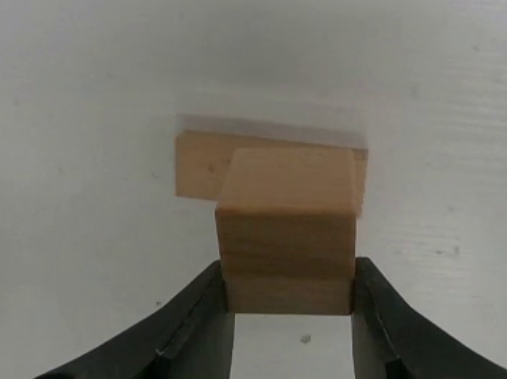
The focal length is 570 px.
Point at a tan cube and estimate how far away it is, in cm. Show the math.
Position in the image: (287, 199)
Edge pixels: (218, 230), (354, 230)
Apparent span = 354 - 218 = 136 px
Actual span: about 3.1 cm
Distance = focal length * actual span / apparent span = 570 * 3.1 / 136 = 13.0 cm
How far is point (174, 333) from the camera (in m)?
0.093
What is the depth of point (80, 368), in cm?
8.0
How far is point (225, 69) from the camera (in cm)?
22.0
